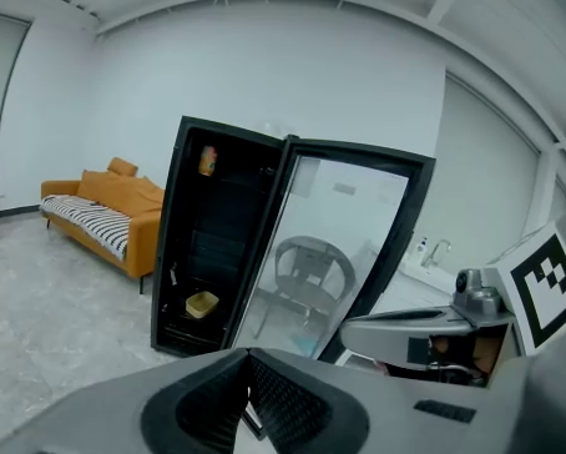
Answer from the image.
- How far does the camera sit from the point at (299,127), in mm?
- 1326 millimetres
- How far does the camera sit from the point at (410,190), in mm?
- 342 millimetres
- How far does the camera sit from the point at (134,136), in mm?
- 1455 millimetres
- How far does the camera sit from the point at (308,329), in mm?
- 461 millimetres
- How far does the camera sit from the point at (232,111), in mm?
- 1365 millimetres
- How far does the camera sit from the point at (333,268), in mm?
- 447 millimetres
